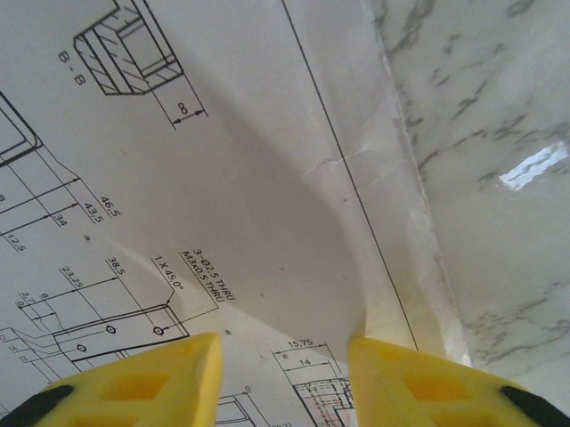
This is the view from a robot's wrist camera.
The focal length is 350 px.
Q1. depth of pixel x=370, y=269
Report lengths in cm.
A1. 7.8 centimetres

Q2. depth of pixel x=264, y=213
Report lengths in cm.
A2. 7.6 centimetres

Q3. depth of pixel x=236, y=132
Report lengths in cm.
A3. 6.7 centimetres

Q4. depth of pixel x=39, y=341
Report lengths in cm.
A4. 11.9 centimetres

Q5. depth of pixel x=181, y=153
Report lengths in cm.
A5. 7.2 centimetres

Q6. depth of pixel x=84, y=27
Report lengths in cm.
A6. 6.2 centimetres

